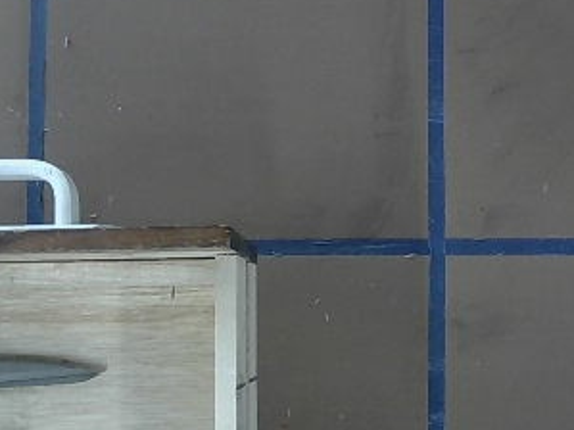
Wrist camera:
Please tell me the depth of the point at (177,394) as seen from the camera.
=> 0.423 m.
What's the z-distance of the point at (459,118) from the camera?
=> 0.542 m.
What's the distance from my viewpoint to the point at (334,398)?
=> 0.540 m.
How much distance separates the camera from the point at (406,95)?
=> 0.545 m.
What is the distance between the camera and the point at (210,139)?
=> 0.556 m.
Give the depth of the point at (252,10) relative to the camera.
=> 0.558 m.
